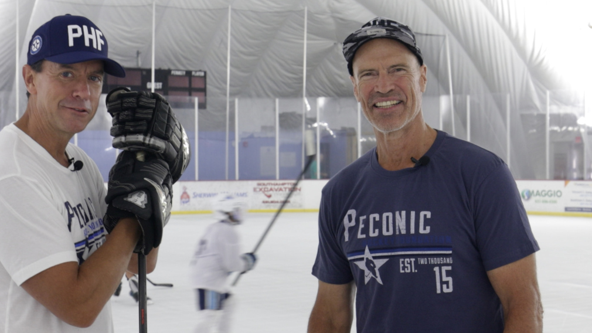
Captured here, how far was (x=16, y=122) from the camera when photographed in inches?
78.5

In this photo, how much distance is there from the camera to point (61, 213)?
1.84m

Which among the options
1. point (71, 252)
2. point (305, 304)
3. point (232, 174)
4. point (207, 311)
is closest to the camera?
point (71, 252)

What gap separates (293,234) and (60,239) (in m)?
13.7

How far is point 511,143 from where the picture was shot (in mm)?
24702

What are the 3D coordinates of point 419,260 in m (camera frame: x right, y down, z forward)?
(0.29, 0.22, 1.85)

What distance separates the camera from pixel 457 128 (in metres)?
26.1

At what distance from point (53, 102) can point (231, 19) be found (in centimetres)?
2372

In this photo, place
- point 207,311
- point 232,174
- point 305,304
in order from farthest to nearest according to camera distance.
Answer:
point 232,174 > point 305,304 > point 207,311

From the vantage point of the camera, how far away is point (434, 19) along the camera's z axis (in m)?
27.5

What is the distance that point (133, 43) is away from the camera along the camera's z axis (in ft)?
81.4

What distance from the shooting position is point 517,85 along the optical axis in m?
25.6

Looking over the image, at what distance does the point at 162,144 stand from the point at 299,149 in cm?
2174

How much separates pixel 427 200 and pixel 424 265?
0.15m

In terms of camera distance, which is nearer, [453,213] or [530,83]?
[453,213]

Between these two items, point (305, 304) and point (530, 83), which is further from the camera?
point (530, 83)

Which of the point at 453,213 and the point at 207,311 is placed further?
the point at 207,311

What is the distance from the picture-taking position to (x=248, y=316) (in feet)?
23.9

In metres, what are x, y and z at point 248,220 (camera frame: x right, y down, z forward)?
(-1.13, 1.30, 18.62)

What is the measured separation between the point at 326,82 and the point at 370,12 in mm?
3279

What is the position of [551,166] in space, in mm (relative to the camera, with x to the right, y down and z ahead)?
(7446, -8, 22801)

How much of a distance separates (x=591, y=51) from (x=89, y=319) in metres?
23.6

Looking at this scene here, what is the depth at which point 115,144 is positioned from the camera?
194 centimetres
